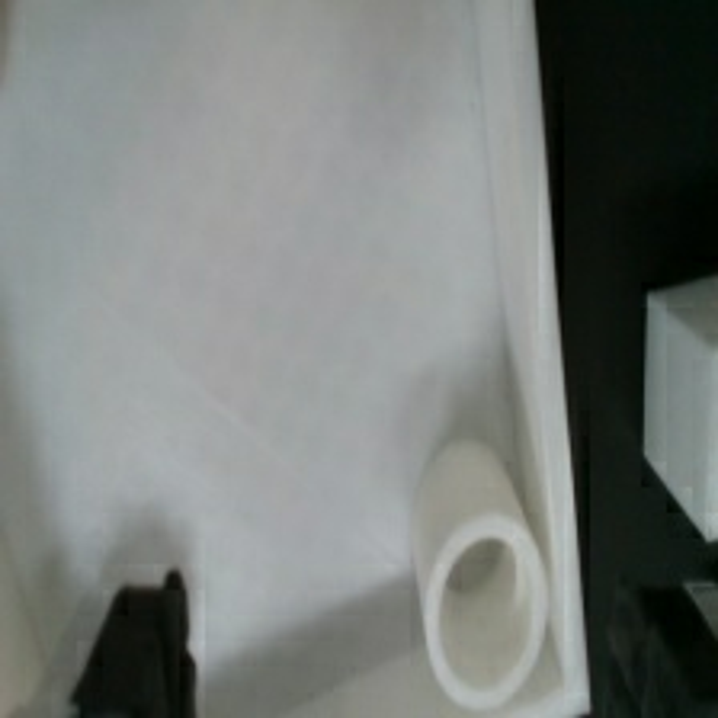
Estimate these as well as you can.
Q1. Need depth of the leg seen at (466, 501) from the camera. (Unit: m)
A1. 0.135 m

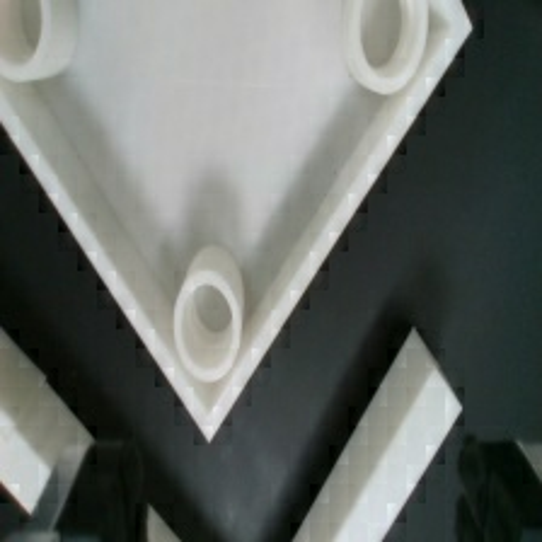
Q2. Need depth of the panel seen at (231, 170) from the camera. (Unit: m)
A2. 0.198 m

